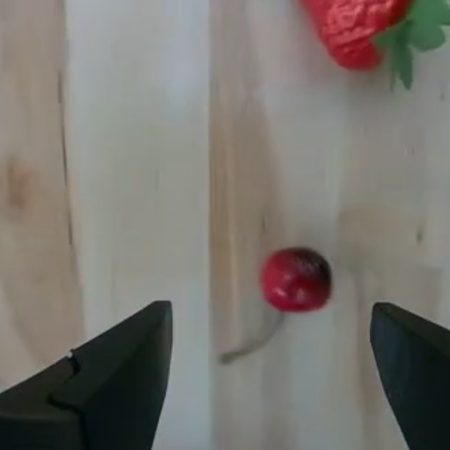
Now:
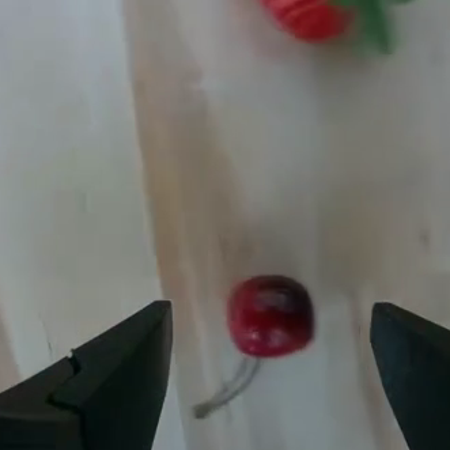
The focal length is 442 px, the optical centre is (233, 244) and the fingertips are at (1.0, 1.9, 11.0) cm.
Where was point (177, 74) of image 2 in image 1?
[244, 80]
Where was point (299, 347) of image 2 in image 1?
[318, 306]
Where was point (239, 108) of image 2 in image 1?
[290, 115]
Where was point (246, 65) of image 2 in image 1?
[299, 82]
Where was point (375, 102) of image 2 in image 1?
[395, 124]
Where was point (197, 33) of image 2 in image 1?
[265, 52]
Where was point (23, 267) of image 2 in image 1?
[103, 223]
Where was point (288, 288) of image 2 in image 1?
[313, 259]
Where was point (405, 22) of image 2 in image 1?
[425, 64]
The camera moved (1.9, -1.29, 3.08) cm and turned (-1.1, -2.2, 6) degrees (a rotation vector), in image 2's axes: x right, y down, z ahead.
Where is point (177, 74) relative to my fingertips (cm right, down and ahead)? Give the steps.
Same point in image 1: (244, 80)
Lens distortion: small
Corrected for the turn = (244, 80) rotated by (1.1, 2.2, -6) degrees = (243, 69)
Parallax in x = 243 - 177 = 66 px
Pixels from centre = 243 - 233 = 10 px
Depth = (focal length × move right - pixels from centre × move ahead) / parallax = (442 × 1.9 - 10 × 3.08) / 66 = (839.8 - 30.8) / 66 = 809 / 66 = 12.3 cm
Right of the camera = (x - centre x) × depth / focal length = (177 - 233) × 12.3 / 442 = -1.6 cm
Down from the camera = (y - centre y) × depth / focal length = (74 - 244) × 12.3 / 442 = -4.7 cm
From the fingertips = (right, down, depth) - fingertips = (-1.6, -4.7, 12.3) - (1.0, 1.9, 11.0) = (-2.6, -6.6, 1.3) cm
Between the fingers? no
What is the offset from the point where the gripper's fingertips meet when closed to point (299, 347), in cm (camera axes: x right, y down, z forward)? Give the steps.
Same point in image 1: (318, 306)
Lens distortion: small
Corrected for the turn = (318, 306) rotated by (1.1, 2.2, -6) degrees = (341, 288)
Parallax in y = 288 - 347 = -59 px
Pixels from centre = 288 - 244 = 44 px
Depth = (focal length × move down - pixels from centre × move ahead) / parallax = (442 × (-1.29) - 44 × 3.08) / (-59) = (-570.18 - 135.52) / (-59) = -705.7 / (-59) = 12.0 cm
Right of the camera = (x - centre x) × depth / focal length = (299 - 233) × 12.0 / 442 = 1.8 cm
Down from the camera = (y - centre y) × depth / focal length = (347 - 244) × 12.0 / 442 = 2.8 cm
From the fingertips = (right, down, depth) - fingertips = (1.8, 2.8, 12.0) - (1.0, 1.9, 11.0) = (0.8, 0.9, 1.0) cm
Between the fingers? maybe
